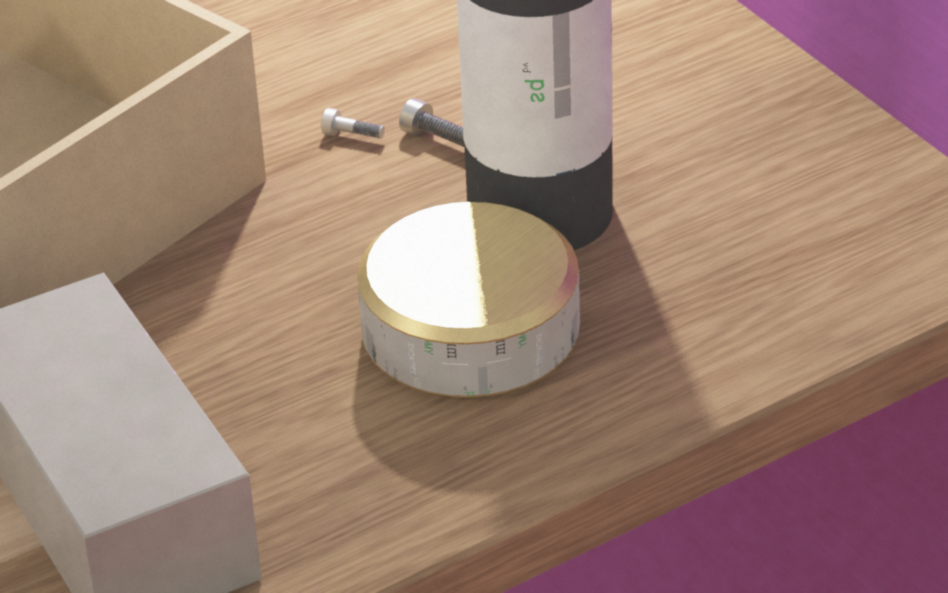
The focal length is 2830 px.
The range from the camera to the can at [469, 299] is 42.0 inches.
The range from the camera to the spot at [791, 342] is 43.1 inches.
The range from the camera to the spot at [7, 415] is 39.4 inches.
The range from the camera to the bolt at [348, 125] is 47.4 inches.
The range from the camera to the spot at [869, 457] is 52.4 inches.
